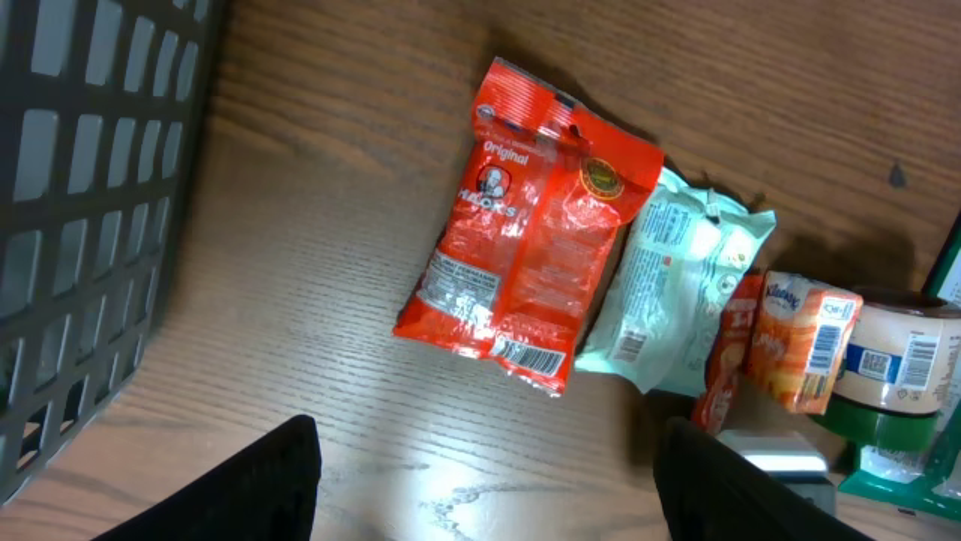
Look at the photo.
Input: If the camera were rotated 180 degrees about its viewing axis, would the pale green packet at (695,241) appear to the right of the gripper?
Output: no
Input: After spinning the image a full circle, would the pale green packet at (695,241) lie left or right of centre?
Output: right
